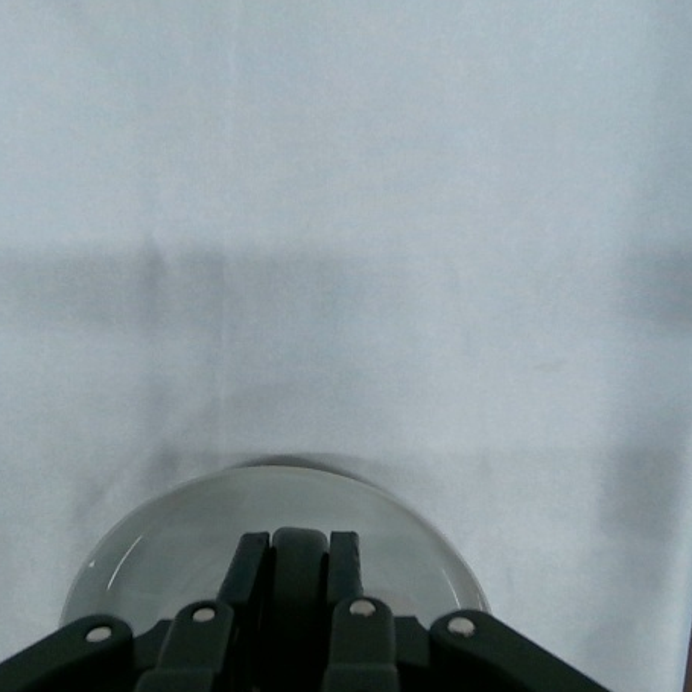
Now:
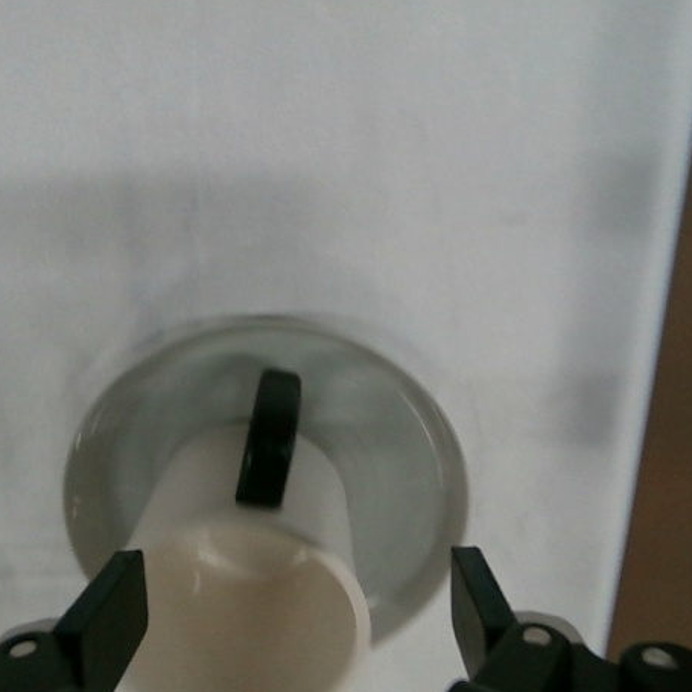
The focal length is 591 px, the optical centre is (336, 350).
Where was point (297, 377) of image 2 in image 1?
[316, 525]
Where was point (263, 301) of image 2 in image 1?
[285, 441]
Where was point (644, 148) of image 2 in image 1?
[691, 298]
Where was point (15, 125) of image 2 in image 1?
[48, 257]
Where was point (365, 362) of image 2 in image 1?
[390, 509]
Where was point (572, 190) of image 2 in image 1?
[615, 339]
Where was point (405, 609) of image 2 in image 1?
out of view
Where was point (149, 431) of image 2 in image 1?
[156, 571]
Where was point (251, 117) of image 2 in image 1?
[282, 257]
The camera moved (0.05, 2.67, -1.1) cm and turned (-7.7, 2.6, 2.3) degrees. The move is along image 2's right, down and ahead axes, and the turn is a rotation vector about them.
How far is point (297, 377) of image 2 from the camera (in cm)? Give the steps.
Same point in image 1: (316, 525)
Lens distortion: small
Corrected for the turn = (316, 525) rotated by (7.7, -2.6, -2.3) degrees = (295, 443)
Shift in y = 443 - 377 = 66 px
Pixels from centre = 443 - 350 = 93 px
Depth = (focal length · move down - pixels from centre · move ahead) / shift = (591 · 2.67 - 93 · (-1.1)) / 66 = (1577.97 - (-102.3)) / 66 = 1680.27 / 66 = 25.5 cm
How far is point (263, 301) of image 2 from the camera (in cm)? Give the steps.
Same point in image 1: (285, 441)
Lens distortion: small
Corrected for the turn = (285, 441) rotated by (7.7, -2.6, -2.3) degrees = (261, 364)
Shift in y = 364 - 301 = 63 px
Pixels from centre = 364 - 350 = 14 px
Depth = (focal length · move down - pixels from centre · move ahead) / shift = (591 · 2.67 - 14 · (-1.1)) / 63 = (1577.97 - (-15.4)) / 63 = 1593.37 / 63 = 25.3 cm
